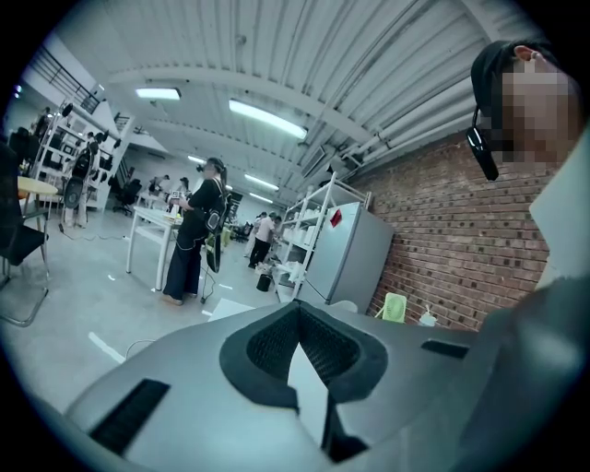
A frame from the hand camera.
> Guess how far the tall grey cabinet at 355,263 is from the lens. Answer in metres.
1.10 metres
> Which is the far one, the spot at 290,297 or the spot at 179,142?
the spot at 179,142
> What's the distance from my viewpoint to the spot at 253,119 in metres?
2.13 metres
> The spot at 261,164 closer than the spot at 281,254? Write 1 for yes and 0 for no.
0
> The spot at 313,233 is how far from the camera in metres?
1.58 metres
